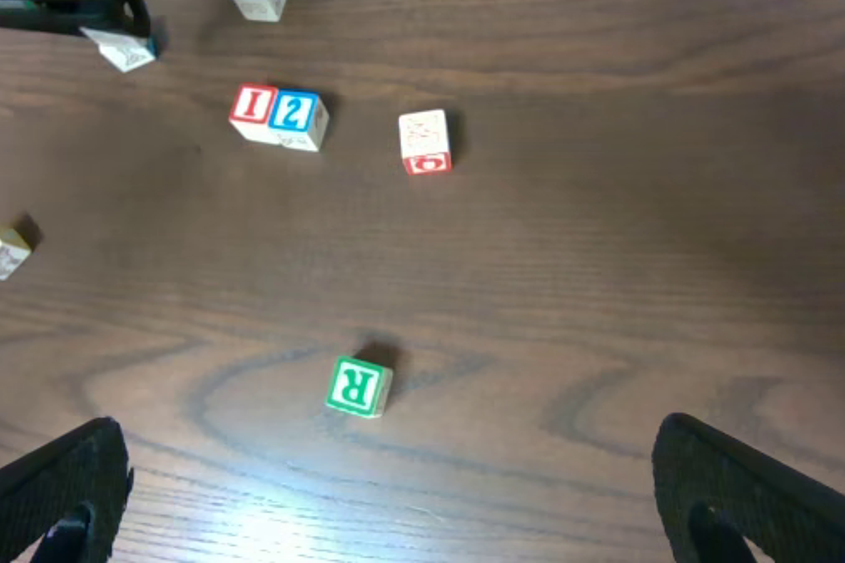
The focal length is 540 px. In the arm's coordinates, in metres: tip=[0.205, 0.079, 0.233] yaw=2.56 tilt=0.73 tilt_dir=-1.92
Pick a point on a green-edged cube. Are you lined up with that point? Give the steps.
Green-edged cube: at (359, 388)
Spot straight below the gripper: (464, 428)
Error right in the picture ≈ -0.057 m
Error up in the picture ≈ 0.023 m
Picture right, in the arm's axes = (cos(yaw), sin(yaw)) = (cos(2.56), sin(2.56)) = (-0.836, 0.549)
Picture up, in the arm's axes = (-sin(yaw), cos(yaw)) = (-0.549, -0.836)
Move = error right * picture right + error up * picture up = -0.057 * (-0.836, 0.549) + 0.023 * (-0.549, -0.836) = (0.035, -0.051) m
Target = tip + move = (0.205, 0.079) + (0.035, -0.051) = (0.240, 0.028) m
Distance to move = sqrt(0.035^2 + (-0.051)^2) = 0.062 m
Lined up (within 0.02 m)? 0.062 >= 0.02, so no
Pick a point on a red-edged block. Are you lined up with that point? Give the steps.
Red-edged block: at (256, 97)
Spot straight below the gripper: (464, 428)
Error right in the picture ≈ -0.134 m
Error up in the picture ≈ 0.218 m
Picture right, in the arm's axes = (cos(yaw), sin(yaw)) = (cos(2.56), sin(2.56)) = (-0.836, 0.549)
Picture up, in the arm's axes = (-sin(yaw), cos(yaw)) = (-0.549, -0.836)
Move = error right * picture right + error up * picture up = -0.134 * (-0.836, 0.549) + 0.218 * (-0.549, -0.836) = (-0.008, -0.256) m
Target = tip + move = (0.205, 0.079) + (-0.008, -0.256) = (0.197, -0.177) m
Distance to move = sqrt((-0.008)^2 + (-0.256)^2) = 0.256 m
Lined up (within 0.02 m)? 0.256 >= 0.02, so no
